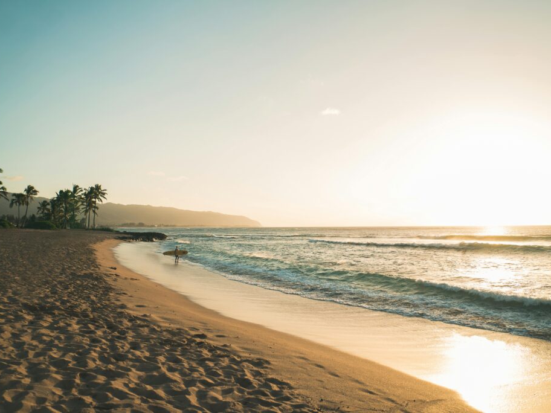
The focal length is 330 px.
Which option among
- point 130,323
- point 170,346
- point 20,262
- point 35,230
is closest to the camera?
point 170,346

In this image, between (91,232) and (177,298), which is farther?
(91,232)

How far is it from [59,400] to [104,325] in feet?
11.9

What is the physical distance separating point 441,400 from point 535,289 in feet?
41.1

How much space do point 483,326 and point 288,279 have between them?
419 inches

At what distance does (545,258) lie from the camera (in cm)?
2624

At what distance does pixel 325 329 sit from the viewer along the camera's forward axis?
947cm

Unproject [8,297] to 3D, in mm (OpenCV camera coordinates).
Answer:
(-7349, 2511, 9079)

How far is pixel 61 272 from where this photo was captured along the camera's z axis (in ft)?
48.9

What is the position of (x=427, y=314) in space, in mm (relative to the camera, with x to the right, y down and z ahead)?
(5373, 3821, 11397)

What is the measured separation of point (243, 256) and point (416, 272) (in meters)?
16.8

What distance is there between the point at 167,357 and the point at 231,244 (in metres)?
46.8

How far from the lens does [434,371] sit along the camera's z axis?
6589 millimetres

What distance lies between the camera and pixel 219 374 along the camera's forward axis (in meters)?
5.42

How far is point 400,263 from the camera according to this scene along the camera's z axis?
24.8m

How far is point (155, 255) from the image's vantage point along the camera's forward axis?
3374 cm

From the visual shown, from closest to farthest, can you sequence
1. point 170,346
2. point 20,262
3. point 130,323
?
point 170,346, point 130,323, point 20,262

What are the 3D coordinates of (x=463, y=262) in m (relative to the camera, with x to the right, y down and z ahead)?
(14.94, 4.51, 25.55)

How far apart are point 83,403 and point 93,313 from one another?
4.94 m

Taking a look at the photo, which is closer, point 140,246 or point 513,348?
point 513,348

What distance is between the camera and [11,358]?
5.10m

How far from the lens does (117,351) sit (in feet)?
19.2

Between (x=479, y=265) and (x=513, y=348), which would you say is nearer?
(x=513, y=348)
